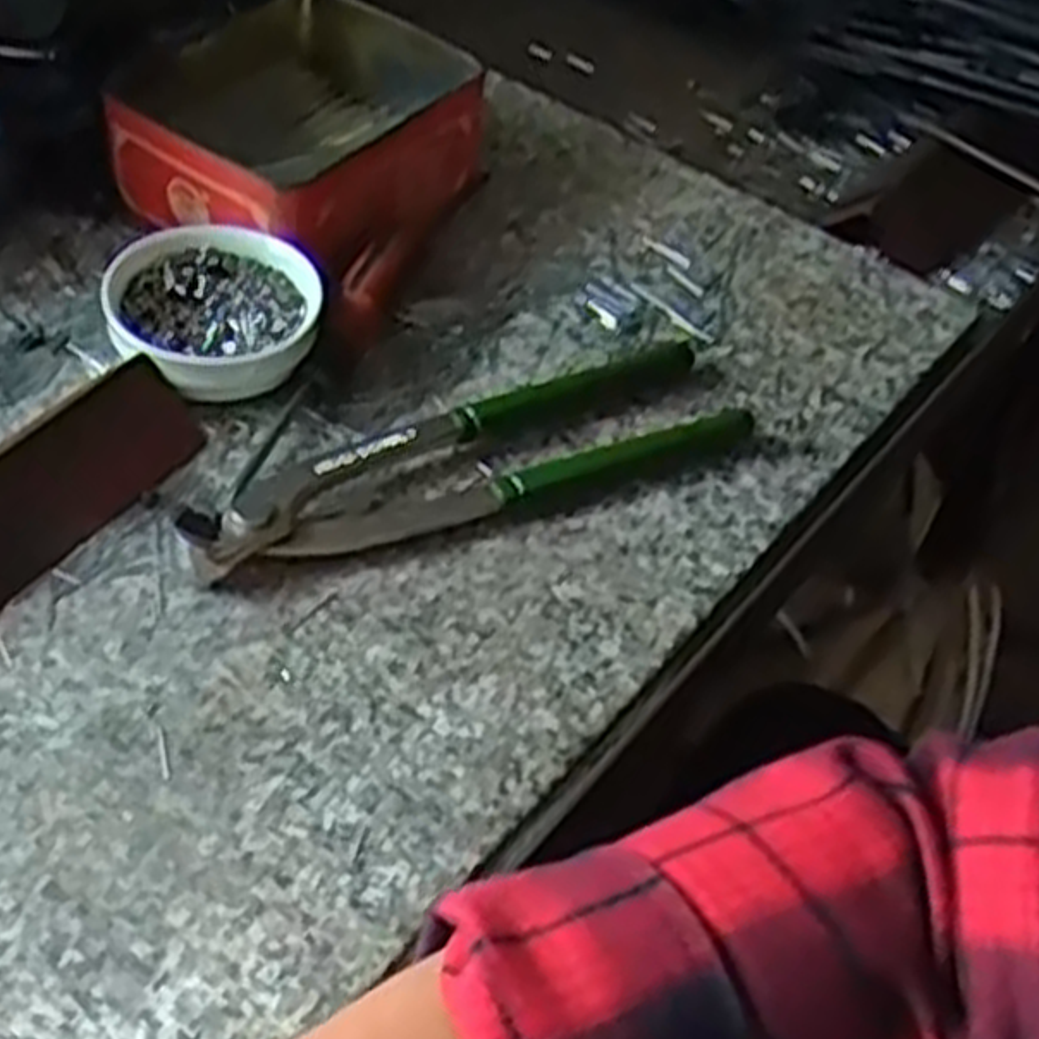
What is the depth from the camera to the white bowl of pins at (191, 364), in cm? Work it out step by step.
Opposite edges: (99, 304), (323, 304)
True size across the view ≈ 7.6 cm
Size in pixels = 323 - 99 = 224 px
Focal length ≈ 1350 px
Distance = focal length × true size / size in pixels = 1350 × 7.6 / 224 = 45.8 cm
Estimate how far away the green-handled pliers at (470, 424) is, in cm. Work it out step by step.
Opposite edges: (175, 529), (696, 357)
True size across the view ≈ 17.7 cm
Size in pixels = √((696 - 175)² + (529 - 357)²) = 549 px
Distance = focal length × true size / size in pixels = 1350 × 17.7 / 549 = 43.5 cm
